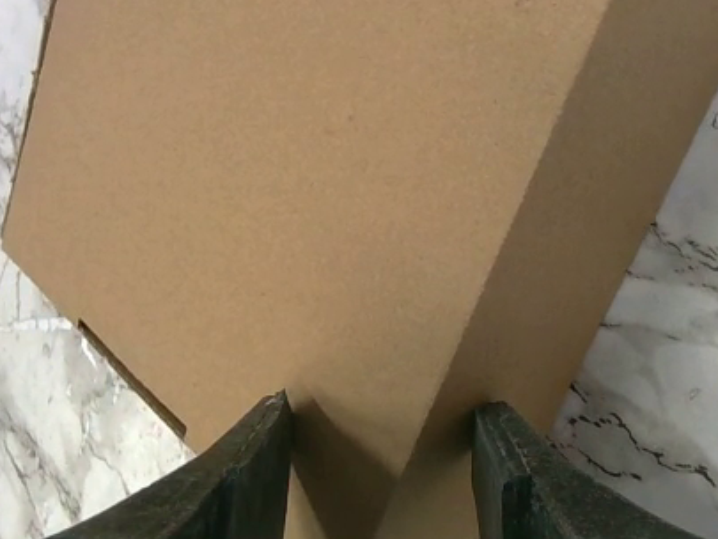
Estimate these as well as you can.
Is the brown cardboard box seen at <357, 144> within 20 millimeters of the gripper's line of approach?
no
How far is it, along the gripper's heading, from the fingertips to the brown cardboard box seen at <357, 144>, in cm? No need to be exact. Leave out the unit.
4
